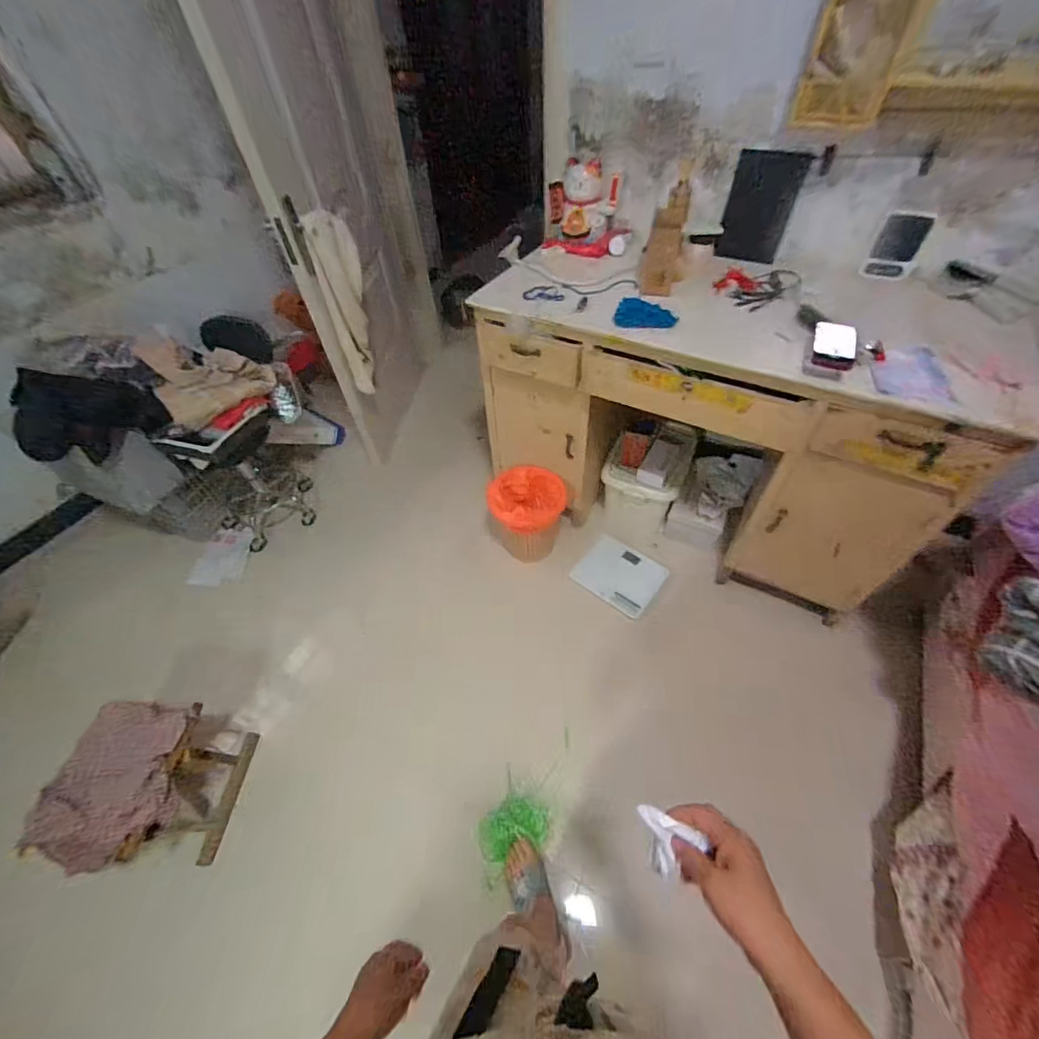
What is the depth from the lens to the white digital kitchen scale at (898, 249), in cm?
121.7
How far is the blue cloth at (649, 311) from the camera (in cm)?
113.2
